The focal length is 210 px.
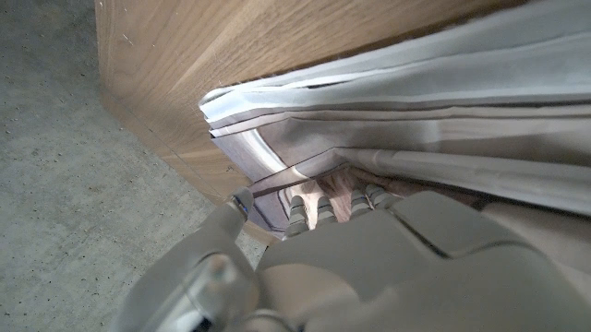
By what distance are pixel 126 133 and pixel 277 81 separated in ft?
2.648

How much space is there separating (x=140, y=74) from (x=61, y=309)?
2.515 feet

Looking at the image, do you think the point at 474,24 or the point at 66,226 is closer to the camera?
the point at 474,24

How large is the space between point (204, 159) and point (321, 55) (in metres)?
0.383

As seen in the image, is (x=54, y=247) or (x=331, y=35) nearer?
(x=331, y=35)

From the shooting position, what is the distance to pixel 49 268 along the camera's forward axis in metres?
0.608

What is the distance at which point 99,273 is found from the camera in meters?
0.679

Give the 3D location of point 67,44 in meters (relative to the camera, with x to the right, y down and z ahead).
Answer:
(-0.679, -0.356, 0.626)

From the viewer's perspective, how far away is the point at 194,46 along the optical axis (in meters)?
0.196

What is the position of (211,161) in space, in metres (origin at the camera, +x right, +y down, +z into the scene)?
(-0.167, -0.019, 0.433)

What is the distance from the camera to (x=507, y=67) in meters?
0.085

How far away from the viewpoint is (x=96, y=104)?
0.672 m

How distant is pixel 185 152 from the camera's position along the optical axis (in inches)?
19.55

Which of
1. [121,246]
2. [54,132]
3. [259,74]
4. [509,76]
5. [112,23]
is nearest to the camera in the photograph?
[509,76]

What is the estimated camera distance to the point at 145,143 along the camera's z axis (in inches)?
28.47

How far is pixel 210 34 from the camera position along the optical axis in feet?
0.570

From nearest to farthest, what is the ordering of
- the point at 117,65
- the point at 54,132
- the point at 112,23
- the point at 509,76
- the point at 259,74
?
the point at 509,76 < the point at 259,74 < the point at 112,23 < the point at 117,65 < the point at 54,132

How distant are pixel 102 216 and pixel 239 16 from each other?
83.6cm

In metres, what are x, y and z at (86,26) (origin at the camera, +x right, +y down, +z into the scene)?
(-0.649, -0.424, 0.652)

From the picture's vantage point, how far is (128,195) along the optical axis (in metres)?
0.732

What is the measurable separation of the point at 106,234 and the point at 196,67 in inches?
30.09

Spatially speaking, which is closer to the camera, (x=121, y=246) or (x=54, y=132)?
(x=54, y=132)

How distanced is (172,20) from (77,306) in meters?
0.889
